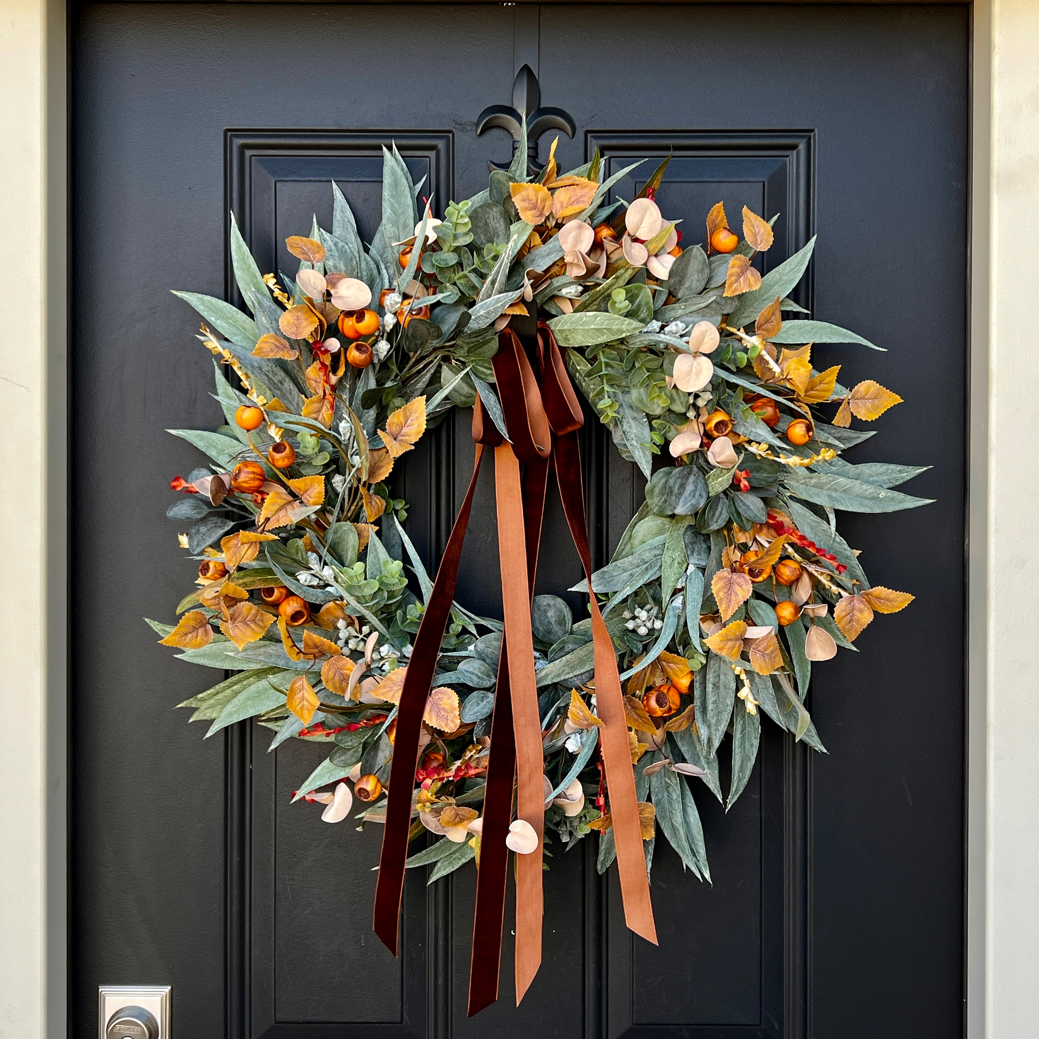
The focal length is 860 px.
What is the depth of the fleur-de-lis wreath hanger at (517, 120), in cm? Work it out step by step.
Endpoints: (514, 76), (574, 135)
Physical size ≈ 9.2 cm
Apparent size = √((574 − 514)² + (135 − 76)²) = 84 px
Distance from the camera = focal length × physical size ÷ apparent size = 860 × 9.2 ÷ 84 = 94.2 cm
